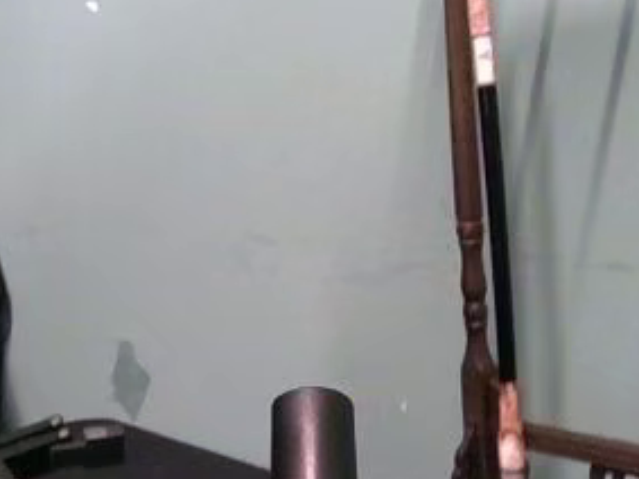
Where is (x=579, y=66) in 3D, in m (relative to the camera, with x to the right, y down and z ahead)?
(0.125, -0.082, 0.444)

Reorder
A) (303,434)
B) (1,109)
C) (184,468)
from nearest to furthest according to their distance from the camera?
(303,434) < (184,468) < (1,109)

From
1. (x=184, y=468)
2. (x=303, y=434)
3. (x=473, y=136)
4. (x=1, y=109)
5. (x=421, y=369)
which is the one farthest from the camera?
(x=1, y=109)

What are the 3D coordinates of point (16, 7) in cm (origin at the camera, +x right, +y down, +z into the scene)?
(-28.0, -21.3, 82.9)

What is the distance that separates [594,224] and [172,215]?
368mm

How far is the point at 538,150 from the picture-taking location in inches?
18.43

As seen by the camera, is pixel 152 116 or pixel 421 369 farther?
pixel 152 116

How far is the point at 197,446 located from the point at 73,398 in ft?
0.730

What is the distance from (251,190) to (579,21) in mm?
275

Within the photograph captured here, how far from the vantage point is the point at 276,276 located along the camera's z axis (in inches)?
25.27

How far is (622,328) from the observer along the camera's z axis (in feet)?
1.482

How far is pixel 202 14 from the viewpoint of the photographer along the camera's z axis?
25.45 inches

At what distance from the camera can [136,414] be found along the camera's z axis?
0.820 meters

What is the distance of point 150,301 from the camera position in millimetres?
767

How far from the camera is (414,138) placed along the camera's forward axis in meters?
0.532

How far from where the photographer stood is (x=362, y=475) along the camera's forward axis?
606 millimetres

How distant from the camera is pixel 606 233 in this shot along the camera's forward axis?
450 millimetres

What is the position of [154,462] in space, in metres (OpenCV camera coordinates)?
(-0.137, 0.185, 0.721)

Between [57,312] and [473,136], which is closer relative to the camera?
[473,136]

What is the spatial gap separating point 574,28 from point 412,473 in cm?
29.3

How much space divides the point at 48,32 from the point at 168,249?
0.235 metres

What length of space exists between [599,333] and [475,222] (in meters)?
0.099
